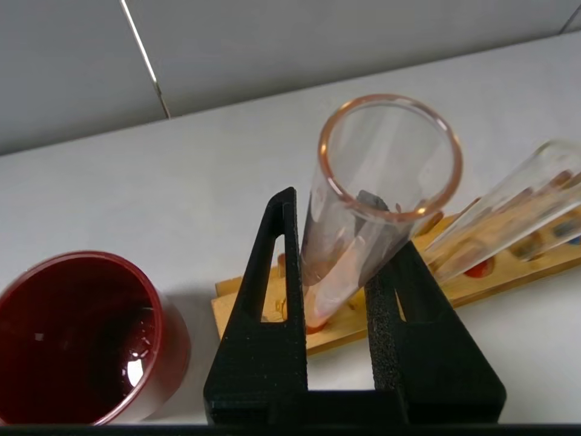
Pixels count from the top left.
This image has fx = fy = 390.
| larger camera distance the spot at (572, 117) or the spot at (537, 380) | The spot at (572, 117). |
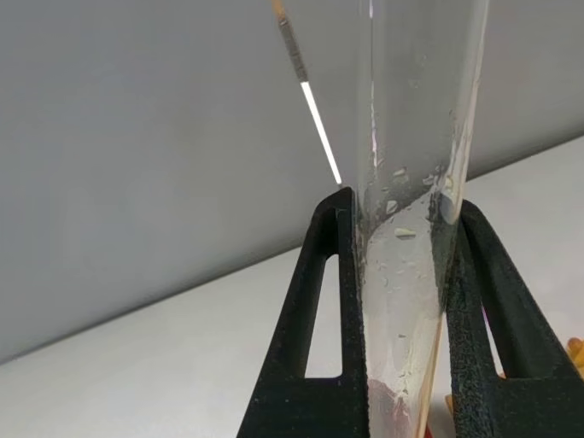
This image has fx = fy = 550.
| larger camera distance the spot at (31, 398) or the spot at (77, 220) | The spot at (31, 398). |
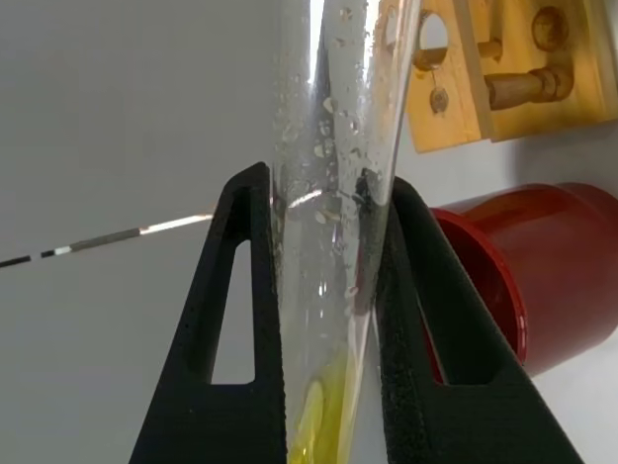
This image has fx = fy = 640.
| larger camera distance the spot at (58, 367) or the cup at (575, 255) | The spot at (58, 367). |
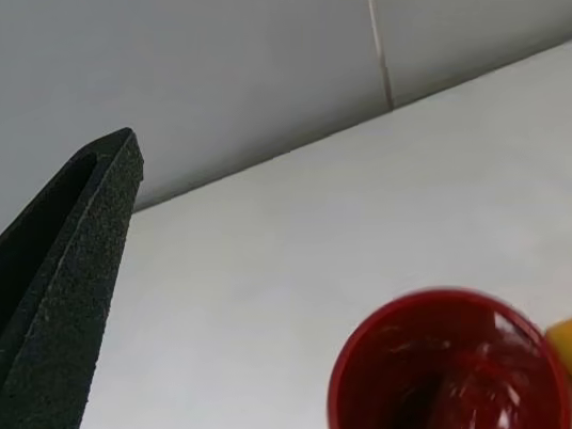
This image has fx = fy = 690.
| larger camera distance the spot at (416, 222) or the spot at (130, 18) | The spot at (416, 222). |
